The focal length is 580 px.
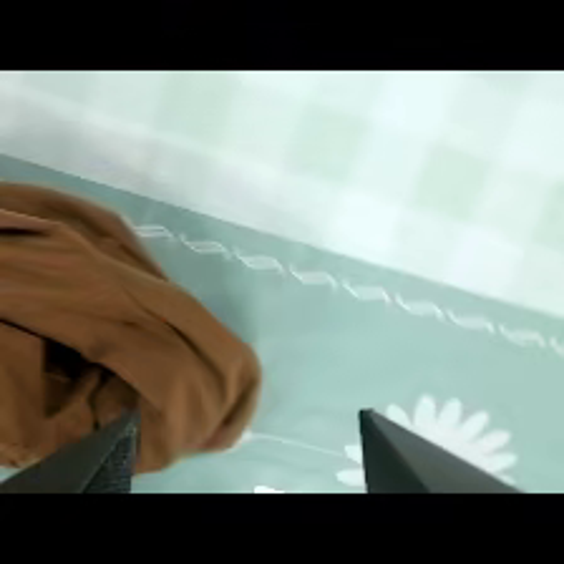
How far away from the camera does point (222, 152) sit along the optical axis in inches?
13.81

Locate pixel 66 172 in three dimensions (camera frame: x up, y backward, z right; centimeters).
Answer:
(8.7, -35.4, -10.9)

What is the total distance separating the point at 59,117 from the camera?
34.6cm

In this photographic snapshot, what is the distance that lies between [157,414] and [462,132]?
244 mm

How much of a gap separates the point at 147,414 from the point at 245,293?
0.344 ft

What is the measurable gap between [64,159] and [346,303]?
0.650ft

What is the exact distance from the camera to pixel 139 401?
32.4cm

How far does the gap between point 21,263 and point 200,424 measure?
0.130 m

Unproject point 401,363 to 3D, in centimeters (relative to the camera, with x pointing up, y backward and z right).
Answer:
(-3.3, -38.7, 10.5)

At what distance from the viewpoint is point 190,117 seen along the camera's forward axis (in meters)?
0.345

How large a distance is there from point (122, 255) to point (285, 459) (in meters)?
0.182

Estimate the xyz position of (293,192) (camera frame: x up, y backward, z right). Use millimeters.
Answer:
(75, -357, 30)

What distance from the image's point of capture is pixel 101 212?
1.152ft

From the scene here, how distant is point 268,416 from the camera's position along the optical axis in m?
0.398

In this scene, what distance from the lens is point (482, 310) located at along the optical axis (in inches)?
14.85

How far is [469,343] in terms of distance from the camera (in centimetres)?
38.3

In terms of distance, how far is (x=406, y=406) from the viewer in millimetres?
395

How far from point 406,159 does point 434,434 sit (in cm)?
18.7
